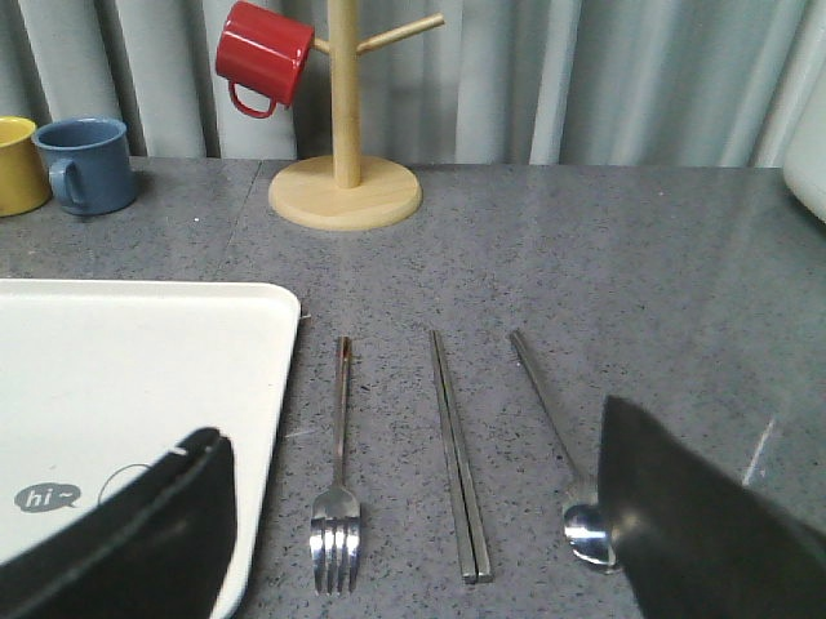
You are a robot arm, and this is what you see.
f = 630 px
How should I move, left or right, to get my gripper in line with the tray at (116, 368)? left
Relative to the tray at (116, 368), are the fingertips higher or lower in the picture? lower
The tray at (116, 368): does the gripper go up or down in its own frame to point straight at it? down
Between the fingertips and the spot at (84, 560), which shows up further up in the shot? the fingertips
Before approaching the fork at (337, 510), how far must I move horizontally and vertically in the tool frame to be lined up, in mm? 41 mm left / 148 mm down
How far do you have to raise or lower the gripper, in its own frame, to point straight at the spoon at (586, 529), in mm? 154 mm down
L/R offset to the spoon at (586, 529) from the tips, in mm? 86 mm right
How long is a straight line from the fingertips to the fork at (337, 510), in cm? 22.9 cm
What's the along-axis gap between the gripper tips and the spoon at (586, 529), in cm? 16.4 cm
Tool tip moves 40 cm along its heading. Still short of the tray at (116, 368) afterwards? no
